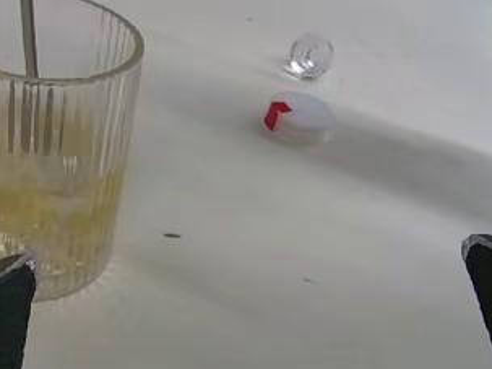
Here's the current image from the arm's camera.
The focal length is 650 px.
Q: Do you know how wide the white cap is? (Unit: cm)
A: 3.9 cm
